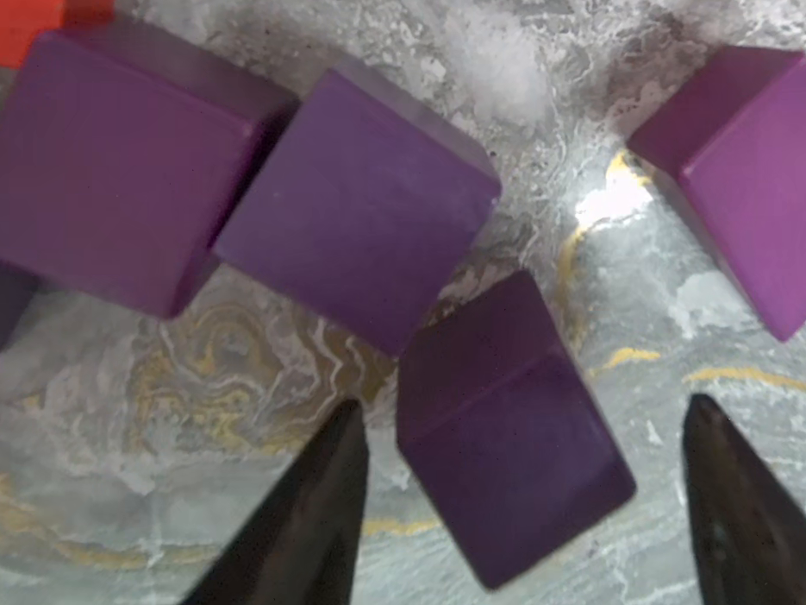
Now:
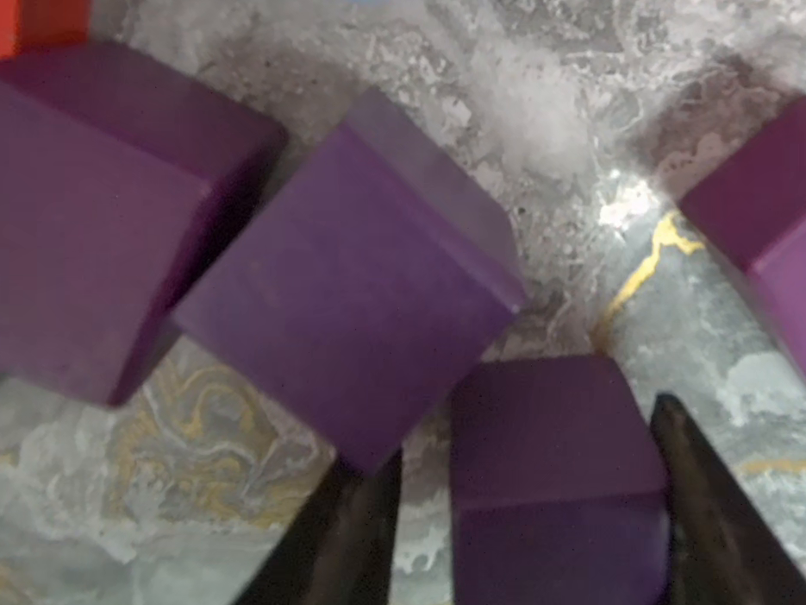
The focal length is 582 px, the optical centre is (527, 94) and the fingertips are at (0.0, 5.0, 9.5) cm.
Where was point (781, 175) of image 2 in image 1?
[706, 103]
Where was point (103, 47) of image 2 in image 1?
[126, 20]
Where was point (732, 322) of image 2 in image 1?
[678, 246]
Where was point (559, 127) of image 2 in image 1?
[521, 80]
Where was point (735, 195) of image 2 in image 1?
[671, 125]
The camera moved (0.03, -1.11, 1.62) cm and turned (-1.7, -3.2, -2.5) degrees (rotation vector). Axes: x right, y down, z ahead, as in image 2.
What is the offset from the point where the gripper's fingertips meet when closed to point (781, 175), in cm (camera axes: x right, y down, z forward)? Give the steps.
In image 1: (706, 103)
Lens distortion: small
Corrected for the turn = (706, 103) rotated by (1.7, 3.2, 2.5) degrees = (742, 94)
Parallax in y = 94 - 175 = -81 px
Pixels from centre = 94 - 94 = 0 px
Depth = (focal length * move down - pixels from centre * move ahead) / parallax = (582 * (-1.11) - 0 * 1.62) / (-81) = (-646.02 - 0) / (-81) = -646.02 / (-81) = 8.0 cm
Right of the camera = (x - centre x) * depth / focal length = (781 - 527) * 8.0 / 582 = 3.5 cm
Down from the camera = (y - centre y) * depth / focal length = (175 - 94) * 8.0 / 582 = 1.1 cm
From the fingertips = (right, down, depth) - fingertips = (3.5, 1.1, 8.0) - (0.0, 5.0, 9.5) = (3.5, -3.9, -1.5) cm
Is that point where the fingertips would close? no
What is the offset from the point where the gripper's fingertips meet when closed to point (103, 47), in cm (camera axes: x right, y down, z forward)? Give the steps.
In image 1: (126, 20)
Lens distortion: small
Corrected for the turn = (126, 20) rotated by (1.7, 3.2, 2.5) degrees = (174, -11)
Parallax in x = 174 - 103 = 71 px
Pixels from centre = 174 - 527 = -353 px
Depth = (focal length * move right - pixels from centre * move ahead) / parallax = (582 * 0.03 - (-353) * 1.62) / 71 = (17.46 - (-571.86)) / 71 = 589.32 / 71 = 8.3 cm
Right of the camera = (x - centre x) * depth / focal length = (103 - 527) * 8.3 / 582 = -6.0 cm
Down from the camera = (y - centre y) * depth / focal length = (47 - 94) * 8.3 / 582 = -0.7 cm
From the fingertips = (right, down, depth) - fingertips = (-6.0, -0.7, 8.3) - (0.0, 5.0, 9.5) = (-6.0, -5.7, -1.2) cm
Is that point where the fingertips would close? no
